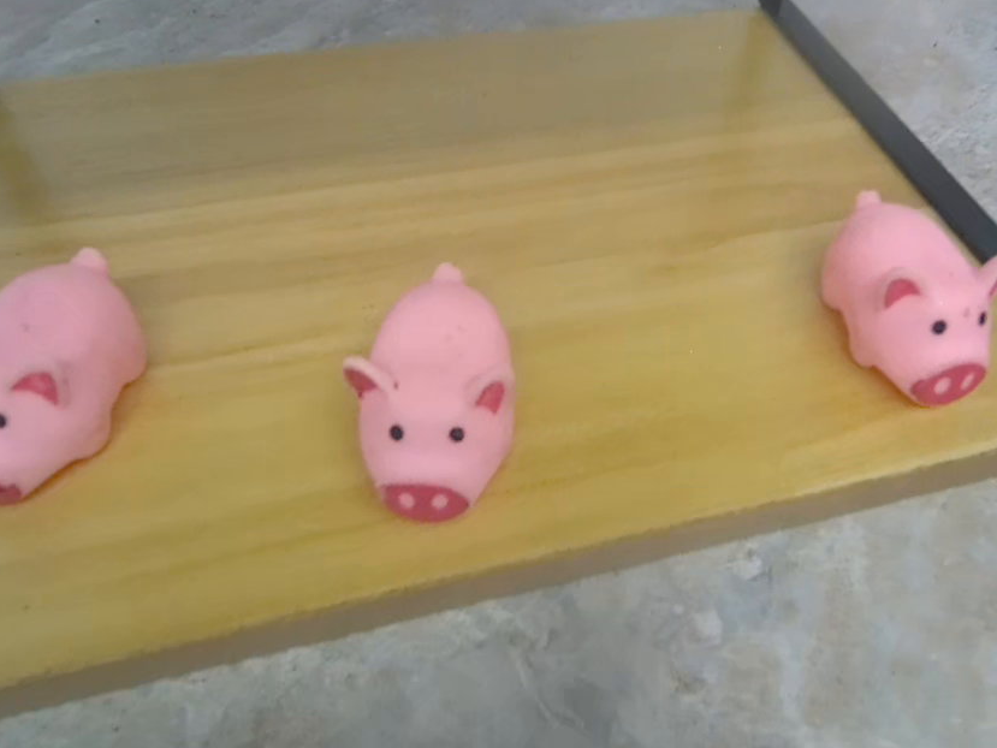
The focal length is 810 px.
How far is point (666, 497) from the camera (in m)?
0.173
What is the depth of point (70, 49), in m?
0.298
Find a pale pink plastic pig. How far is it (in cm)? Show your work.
Location: (428, 383)
Edge pixels: (412, 288), (460, 513)
Apparent span = √((460 − 412)² + (513 − 288)²) = 230 px
Actual span ≈ 4.5 cm
Depth = focal length × actual span / apparent span = 810 × 4.5 / 230 = 15.8 cm
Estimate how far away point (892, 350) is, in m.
0.183
